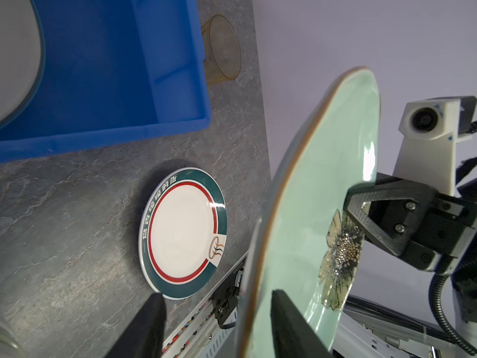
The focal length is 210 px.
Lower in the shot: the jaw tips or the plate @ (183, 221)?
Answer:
The jaw tips are lower in the shot.
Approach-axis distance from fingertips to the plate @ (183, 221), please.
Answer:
About 237 millimeters, forward only.
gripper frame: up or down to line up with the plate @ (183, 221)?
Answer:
Go down.
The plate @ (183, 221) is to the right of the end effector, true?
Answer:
Nope
